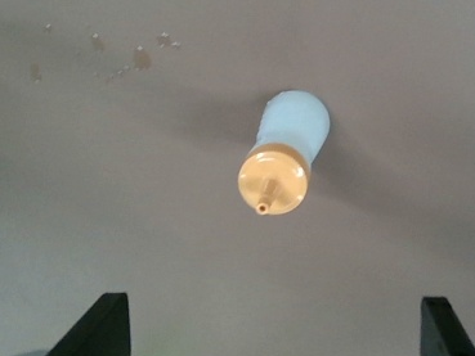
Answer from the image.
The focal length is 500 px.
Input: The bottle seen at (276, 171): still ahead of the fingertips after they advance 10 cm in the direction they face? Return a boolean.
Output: True
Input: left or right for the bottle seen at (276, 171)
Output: left
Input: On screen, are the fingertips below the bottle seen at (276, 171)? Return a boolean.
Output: True
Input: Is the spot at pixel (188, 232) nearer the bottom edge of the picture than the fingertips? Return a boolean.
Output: False
